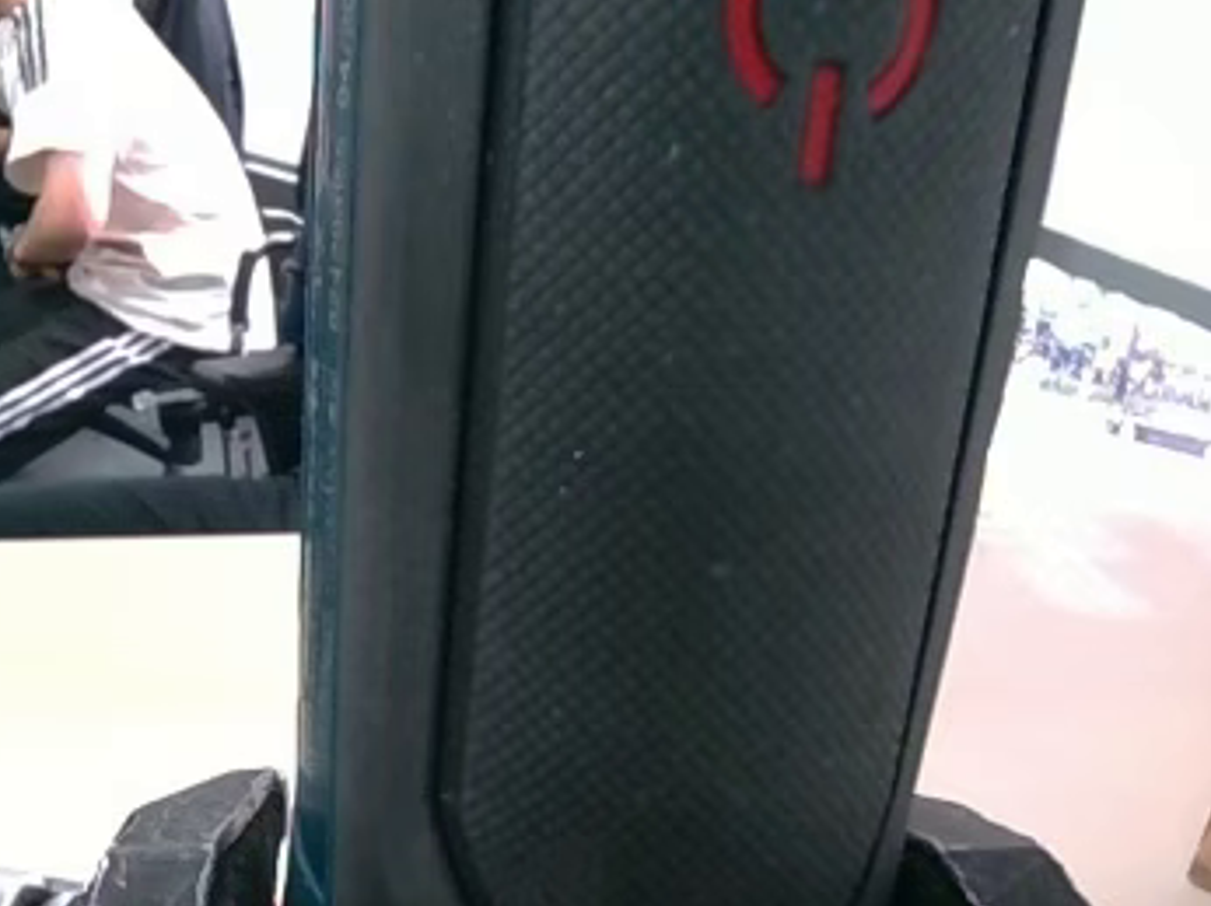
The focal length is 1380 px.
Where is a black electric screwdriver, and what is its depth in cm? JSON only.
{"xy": [694, 106], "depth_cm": 5.6}
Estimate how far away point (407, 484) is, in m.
0.062
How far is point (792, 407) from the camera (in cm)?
6.0
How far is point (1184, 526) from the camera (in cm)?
76.1
